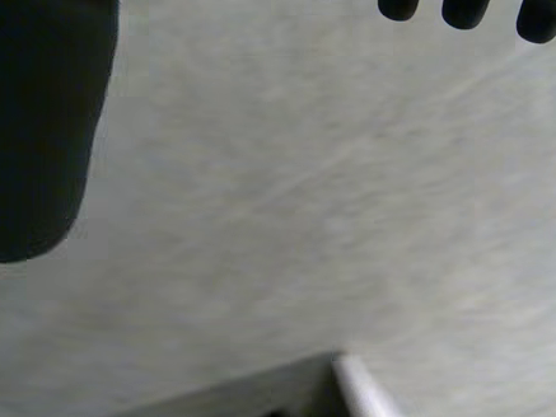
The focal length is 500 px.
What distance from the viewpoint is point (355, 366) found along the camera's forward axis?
3.745ft

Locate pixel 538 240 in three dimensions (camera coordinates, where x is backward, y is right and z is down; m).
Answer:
(-1.047, 0.562, 0.070)

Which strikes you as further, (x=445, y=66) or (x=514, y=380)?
(x=514, y=380)

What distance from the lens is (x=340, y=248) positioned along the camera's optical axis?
948mm

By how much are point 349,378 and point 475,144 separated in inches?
22.51

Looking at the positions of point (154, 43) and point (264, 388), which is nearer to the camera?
point (154, 43)

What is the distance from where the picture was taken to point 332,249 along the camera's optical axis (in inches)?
37.27

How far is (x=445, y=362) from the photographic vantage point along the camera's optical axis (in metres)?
1.227

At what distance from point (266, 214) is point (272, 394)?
0.505m

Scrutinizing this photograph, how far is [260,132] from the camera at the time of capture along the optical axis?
2.565 feet

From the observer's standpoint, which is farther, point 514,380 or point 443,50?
point 514,380

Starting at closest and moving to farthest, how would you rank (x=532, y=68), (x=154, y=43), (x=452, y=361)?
(x=154, y=43), (x=532, y=68), (x=452, y=361)

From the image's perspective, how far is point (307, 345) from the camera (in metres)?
1.084

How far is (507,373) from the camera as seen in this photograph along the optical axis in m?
1.313

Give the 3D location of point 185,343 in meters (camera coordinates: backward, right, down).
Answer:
(-1.011, -0.182, 0.267)

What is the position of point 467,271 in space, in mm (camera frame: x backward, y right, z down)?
(-1057, 407, 135)

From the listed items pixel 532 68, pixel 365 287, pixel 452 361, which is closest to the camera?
pixel 532 68

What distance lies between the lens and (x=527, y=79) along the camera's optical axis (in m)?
0.821

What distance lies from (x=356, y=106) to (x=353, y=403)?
2.039 ft

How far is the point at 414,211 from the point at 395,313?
26.9 centimetres

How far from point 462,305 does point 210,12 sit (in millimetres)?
832

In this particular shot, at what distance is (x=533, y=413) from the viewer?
1.470 meters

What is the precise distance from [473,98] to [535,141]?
177mm
